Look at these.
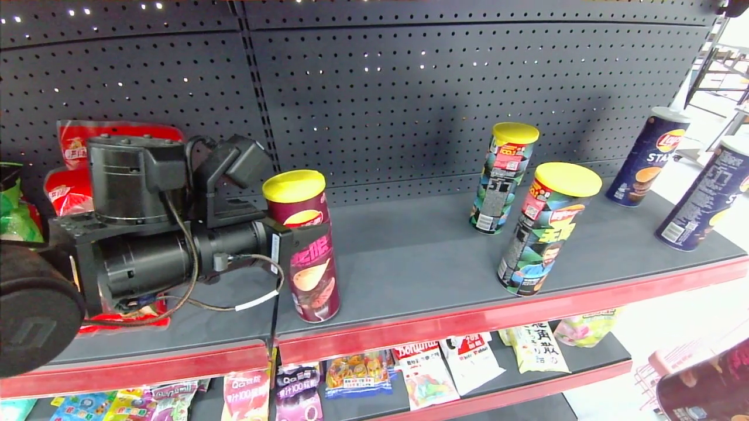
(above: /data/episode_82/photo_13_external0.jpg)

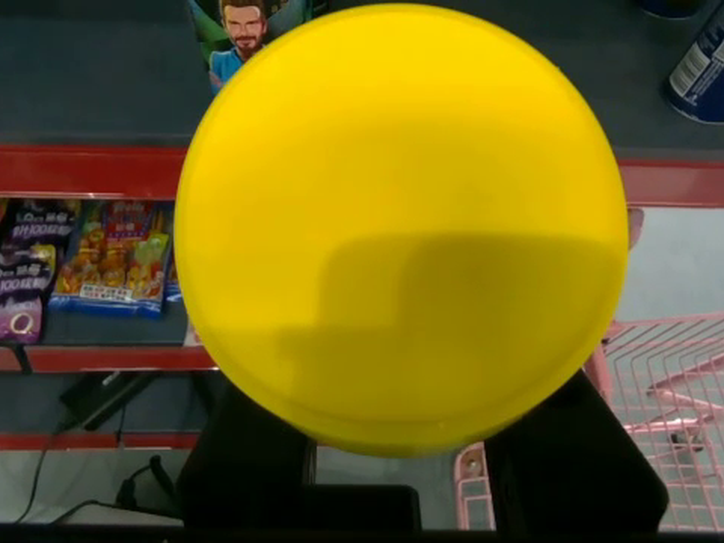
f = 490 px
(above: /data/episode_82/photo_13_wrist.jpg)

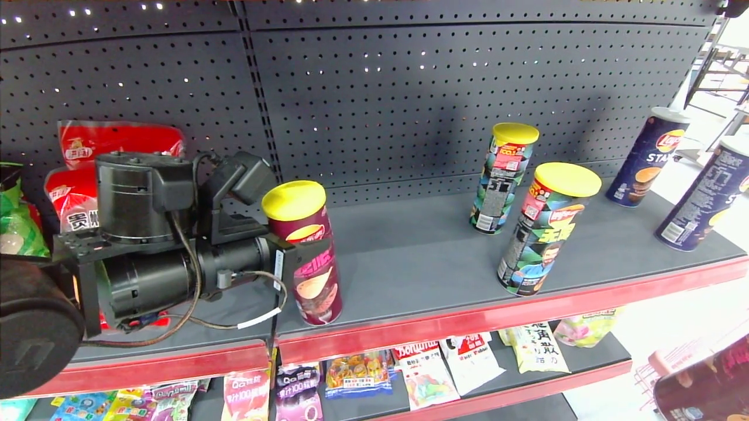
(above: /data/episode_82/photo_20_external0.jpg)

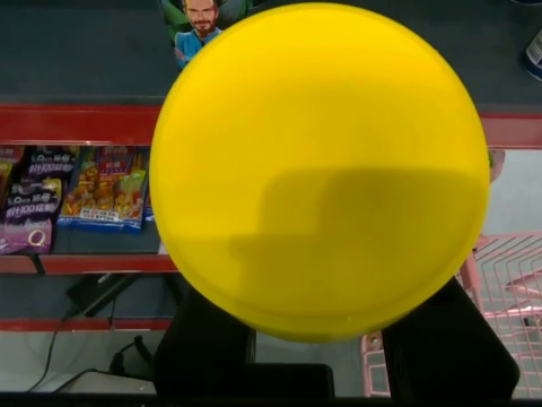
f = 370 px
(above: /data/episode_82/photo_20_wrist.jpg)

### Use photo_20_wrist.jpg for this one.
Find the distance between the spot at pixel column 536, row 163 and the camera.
~145.4 cm

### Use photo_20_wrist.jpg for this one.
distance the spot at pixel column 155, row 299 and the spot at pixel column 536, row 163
~151.4 cm

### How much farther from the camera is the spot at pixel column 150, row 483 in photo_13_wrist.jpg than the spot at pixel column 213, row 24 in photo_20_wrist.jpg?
79.0 cm

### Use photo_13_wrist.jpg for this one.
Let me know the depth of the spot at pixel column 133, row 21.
~43.7 cm

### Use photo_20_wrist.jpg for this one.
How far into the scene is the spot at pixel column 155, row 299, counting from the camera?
~110.0 cm

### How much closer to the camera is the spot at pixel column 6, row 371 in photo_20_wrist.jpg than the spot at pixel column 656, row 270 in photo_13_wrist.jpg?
35.7 cm

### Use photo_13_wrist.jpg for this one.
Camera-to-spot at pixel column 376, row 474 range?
~112.0 cm

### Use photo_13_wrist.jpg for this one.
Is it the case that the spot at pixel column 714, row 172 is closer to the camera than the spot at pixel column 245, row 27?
no

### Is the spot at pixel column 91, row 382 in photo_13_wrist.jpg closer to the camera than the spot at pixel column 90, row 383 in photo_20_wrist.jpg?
no

